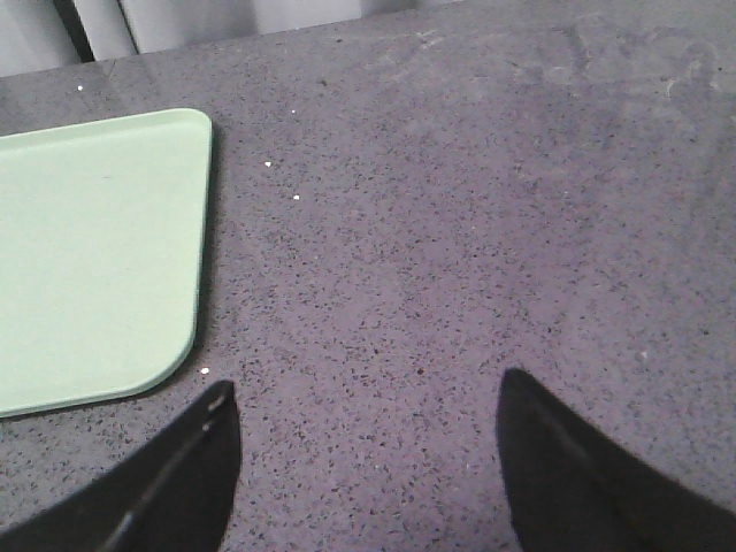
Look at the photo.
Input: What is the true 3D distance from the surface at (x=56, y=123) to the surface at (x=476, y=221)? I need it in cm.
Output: 38.1 centimeters
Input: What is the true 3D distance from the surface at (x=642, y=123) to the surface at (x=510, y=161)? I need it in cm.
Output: 10.3 centimeters
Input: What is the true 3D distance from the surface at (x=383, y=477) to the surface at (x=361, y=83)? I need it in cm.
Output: 34.7 centimeters
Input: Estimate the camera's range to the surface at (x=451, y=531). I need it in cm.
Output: 24.4 centimeters
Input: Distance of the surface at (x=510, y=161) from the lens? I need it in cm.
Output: 40.3 centimeters
